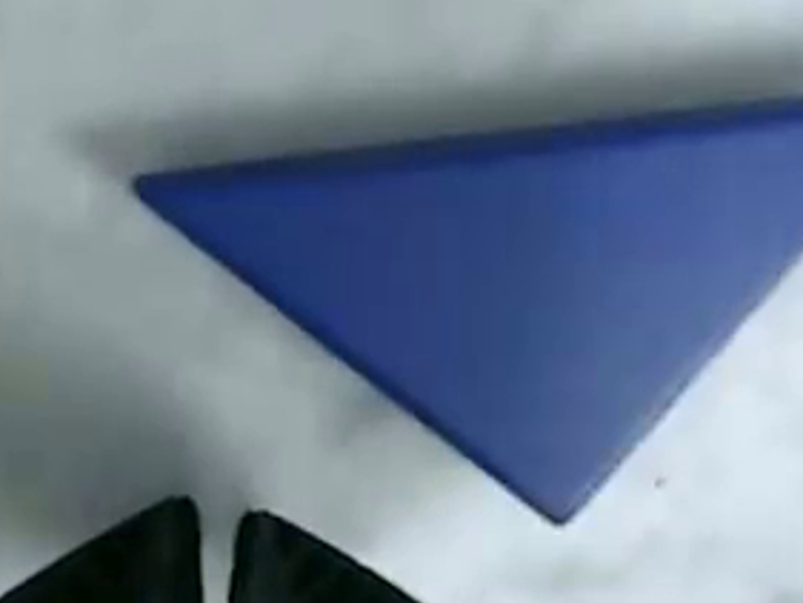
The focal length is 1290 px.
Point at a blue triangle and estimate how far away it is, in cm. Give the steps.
Position in the image: (547, 261)
Endpoints: (531, 126), (570, 518)
Size in pixels = sqrt((570 - 531)^2 + (518 - 126)^2) = 394 px
Physical size ≈ 3.6 cm
Depth = focal length * physical size / size in pixels = 1290 * 3.6 / 394 = 11.8 cm
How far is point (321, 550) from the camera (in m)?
0.114
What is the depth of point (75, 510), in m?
0.120
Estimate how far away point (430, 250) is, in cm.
11.2
